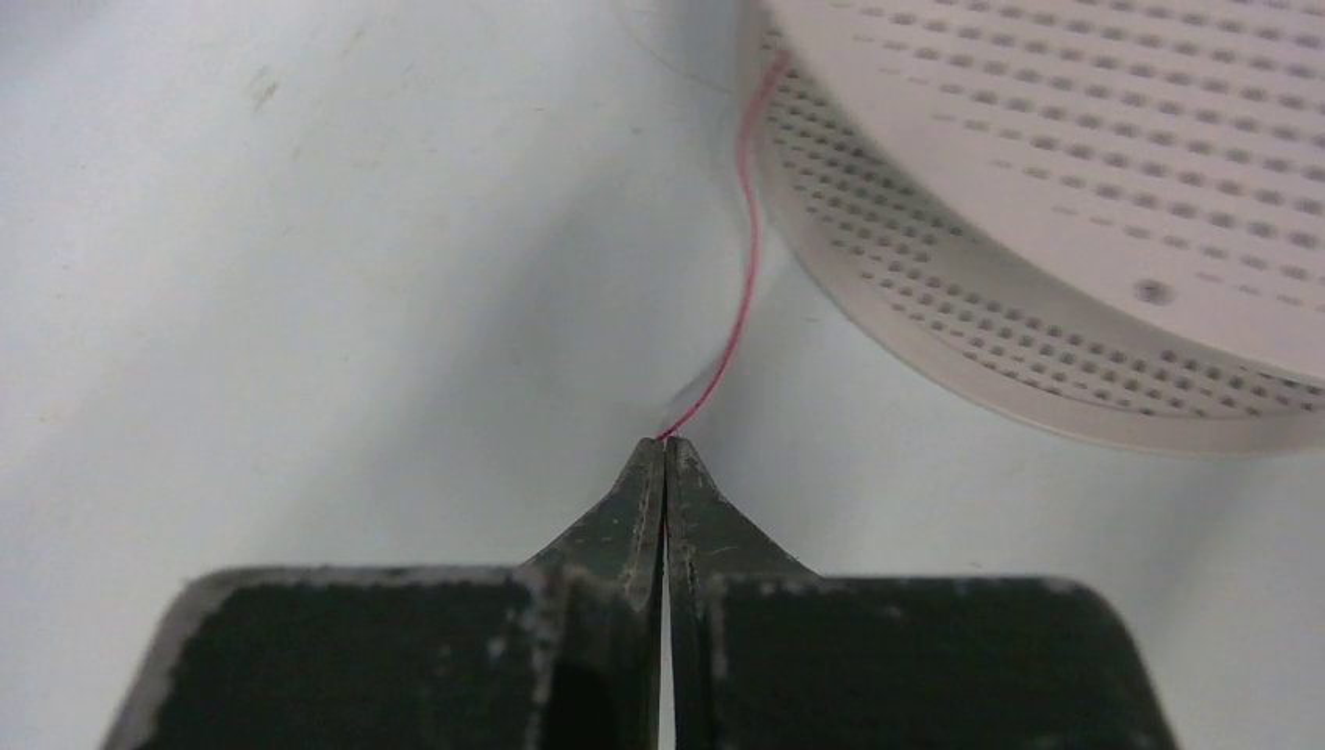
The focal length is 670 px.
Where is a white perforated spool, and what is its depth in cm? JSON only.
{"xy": [1014, 339], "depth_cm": 14.8}
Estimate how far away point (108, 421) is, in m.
0.17
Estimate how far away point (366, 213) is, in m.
0.17
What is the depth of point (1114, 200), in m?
0.09
